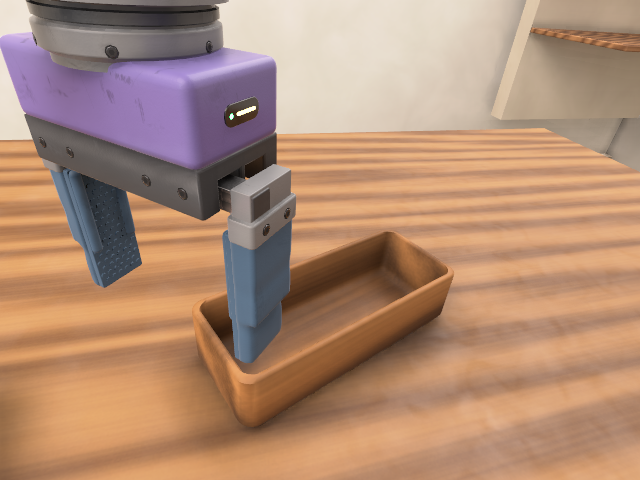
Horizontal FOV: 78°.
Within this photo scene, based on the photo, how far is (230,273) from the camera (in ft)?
0.546

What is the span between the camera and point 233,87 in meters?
0.133

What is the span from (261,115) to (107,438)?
24.6cm

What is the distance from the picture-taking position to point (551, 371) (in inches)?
13.53

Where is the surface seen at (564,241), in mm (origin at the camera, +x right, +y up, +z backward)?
(325, -2, -528)

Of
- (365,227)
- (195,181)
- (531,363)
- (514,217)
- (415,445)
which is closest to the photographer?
(195,181)

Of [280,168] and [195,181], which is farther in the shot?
[280,168]

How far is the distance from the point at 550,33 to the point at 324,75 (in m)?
0.938

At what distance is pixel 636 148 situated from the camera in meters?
2.293

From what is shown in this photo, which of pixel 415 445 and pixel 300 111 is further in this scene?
pixel 300 111

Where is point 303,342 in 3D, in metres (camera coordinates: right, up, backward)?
(-0.014, -0.089, -0.343)

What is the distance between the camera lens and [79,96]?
14.1cm

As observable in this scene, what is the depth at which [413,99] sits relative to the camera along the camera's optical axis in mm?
1909

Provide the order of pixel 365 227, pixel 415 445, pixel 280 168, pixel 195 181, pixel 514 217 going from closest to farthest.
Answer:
pixel 195 181 < pixel 280 168 < pixel 415 445 < pixel 365 227 < pixel 514 217

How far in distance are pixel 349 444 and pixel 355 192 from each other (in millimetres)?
391

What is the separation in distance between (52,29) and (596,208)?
714 mm

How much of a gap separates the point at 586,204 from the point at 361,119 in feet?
4.540

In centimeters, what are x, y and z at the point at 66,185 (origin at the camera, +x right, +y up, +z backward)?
(-12.5, 2.7, -19.6)

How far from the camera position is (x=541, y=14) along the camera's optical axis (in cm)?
169.2

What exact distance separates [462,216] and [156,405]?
450 millimetres

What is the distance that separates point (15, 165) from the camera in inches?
23.26

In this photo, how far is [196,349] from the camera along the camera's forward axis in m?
0.335

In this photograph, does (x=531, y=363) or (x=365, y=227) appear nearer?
(x=531, y=363)
